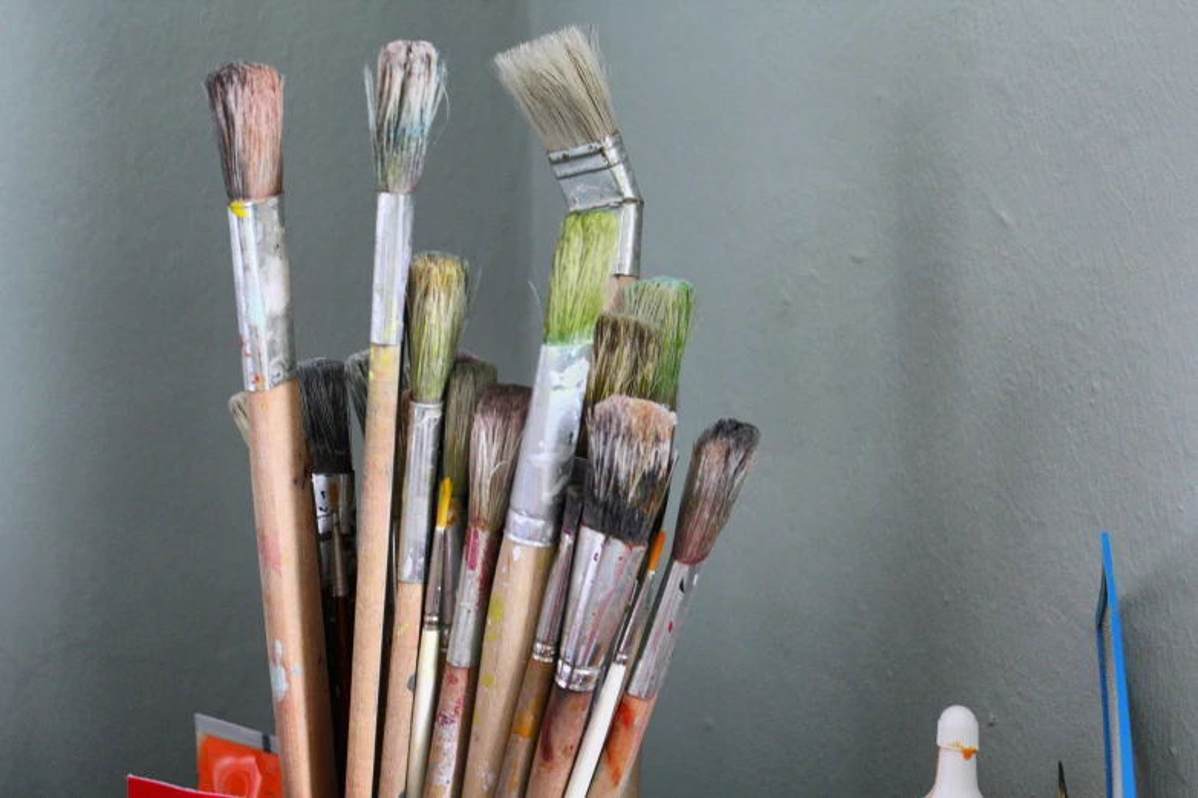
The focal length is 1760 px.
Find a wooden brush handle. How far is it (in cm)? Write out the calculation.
Location: (289, 590)
Edge pixels: (271, 389), (311, 795)
Size in the image = √((311 - 271)² + (795 - 389)²) = 408 px
Actual size ≈ 13.2 cm
Depth = focal length · actual size / size in the image = 1760 · 13.2 / 408 = 56.9 cm
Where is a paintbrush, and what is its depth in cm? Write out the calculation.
Location: (332, 523)
Edge pixels: (323, 358), (341, 777)
Size in the image = √((341 - 323)² + (777 - 358)²) = 419 px
Actual size ≈ 14.5 cm
Depth = focal length · actual size / size in the image = 1760 · 14.5 / 419 = 60.9 cm
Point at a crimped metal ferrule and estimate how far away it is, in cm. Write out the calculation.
Location: (548, 444)
Edge pixels: (527, 544), (571, 344)
Size in the image = √((571 - 527)² + (544 - 344)²) = 205 px
Actual size ≈ 6.4 cm
Depth = focal length · actual size / size in the image = 1760 · 6.4 / 205 = 54.9 cm
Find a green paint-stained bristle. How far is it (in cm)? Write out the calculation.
Location: (433, 321)
Edge pixels: (427, 402), (439, 253)
Size in the image = √((439 - 427)² + (402 - 253)²) = 149 px
Actual size ≈ 4.8 cm
Depth = focal length · actual size / size in the image = 1760 · 4.8 / 149 = 56.7 cm
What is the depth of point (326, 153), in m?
0.763
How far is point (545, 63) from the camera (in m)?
0.595
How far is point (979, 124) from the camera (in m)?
0.595
